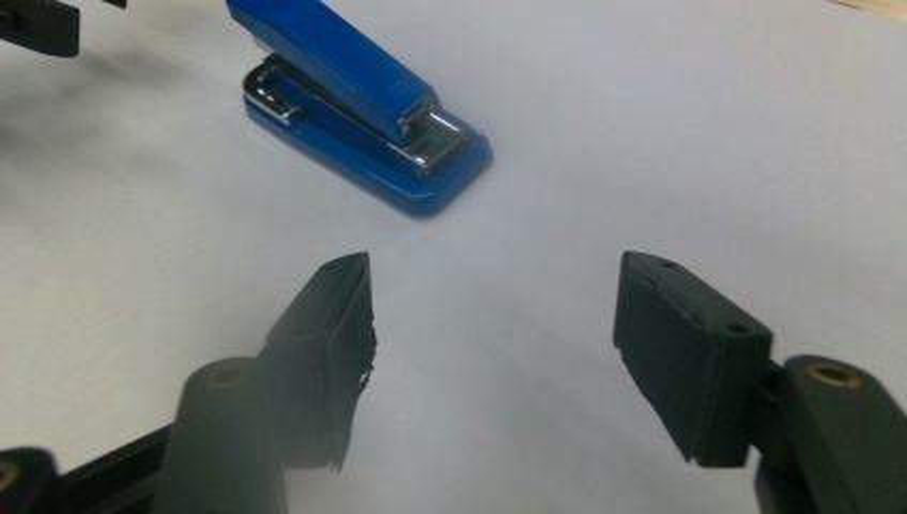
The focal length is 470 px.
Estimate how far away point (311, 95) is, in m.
0.213
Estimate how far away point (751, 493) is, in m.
0.128
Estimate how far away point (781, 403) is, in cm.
6.5
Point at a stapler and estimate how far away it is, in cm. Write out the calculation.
Pixel: (334, 97)
Edges: (306, 150), (382, 49)
Span in the image = sqrt((382 - 306)**2 + (150 - 49)**2) = 126 px
True span ~ 5.7 cm
Distance = focal length * true span / span in the image = 470 * 5.7 / 126 = 21.3 cm
